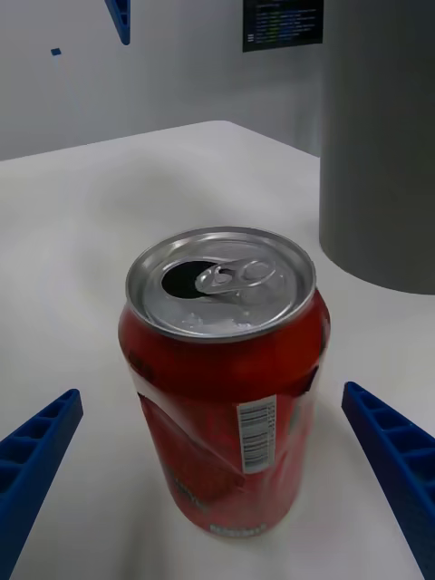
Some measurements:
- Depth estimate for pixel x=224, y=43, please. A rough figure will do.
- 108 cm.
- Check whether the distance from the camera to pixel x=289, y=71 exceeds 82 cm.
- Yes.
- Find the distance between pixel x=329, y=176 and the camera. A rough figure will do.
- 30 cm.
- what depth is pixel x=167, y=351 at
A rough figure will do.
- 10 cm.
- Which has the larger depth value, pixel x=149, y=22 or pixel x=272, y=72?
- Pixel x=272, y=72.
